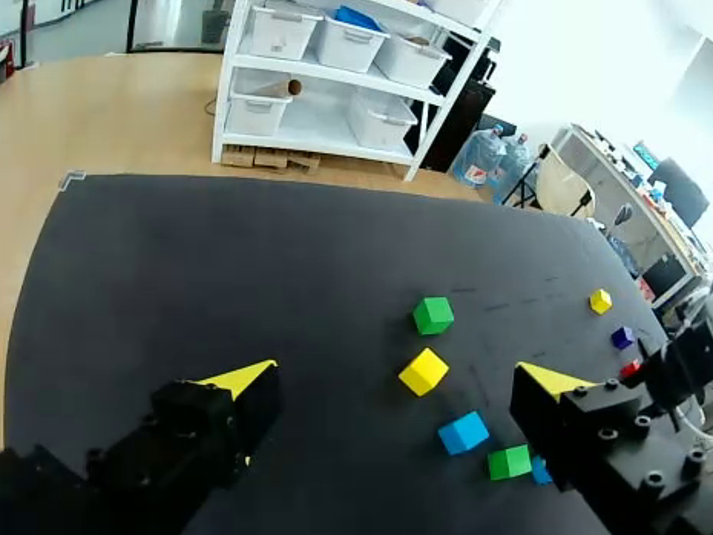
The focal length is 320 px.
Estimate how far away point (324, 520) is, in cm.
17.9
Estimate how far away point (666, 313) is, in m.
1.920
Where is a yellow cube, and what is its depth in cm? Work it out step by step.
Pixel: (427, 368)
Edge pixels: (409, 388), (439, 358)
Apparent size = sqrt((439 - 409)^2 + (388 - 358)^2) = 42 px
Physical size ≈ 4.0 cm
Depth = focal length * physical size / apparent size = 320 * 4.0 / 42 = 30.5 cm
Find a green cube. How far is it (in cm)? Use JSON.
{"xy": [511, 463], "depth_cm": 24.0}
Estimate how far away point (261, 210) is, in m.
0.362
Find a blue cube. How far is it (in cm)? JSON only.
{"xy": [466, 433], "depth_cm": 25.1}
